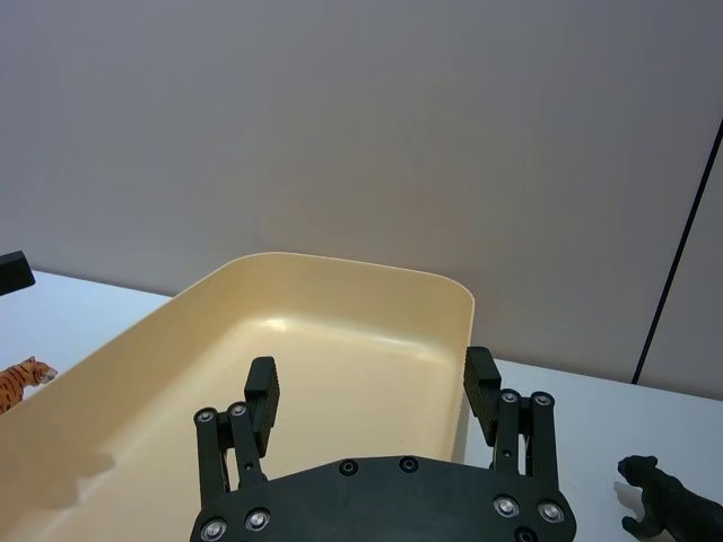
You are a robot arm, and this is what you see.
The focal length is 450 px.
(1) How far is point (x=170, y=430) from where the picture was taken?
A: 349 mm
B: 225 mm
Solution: A
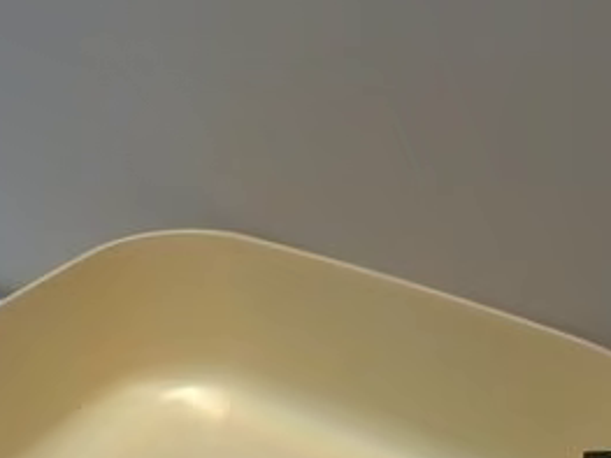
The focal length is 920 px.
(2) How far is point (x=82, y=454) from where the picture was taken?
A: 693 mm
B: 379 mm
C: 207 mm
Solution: B
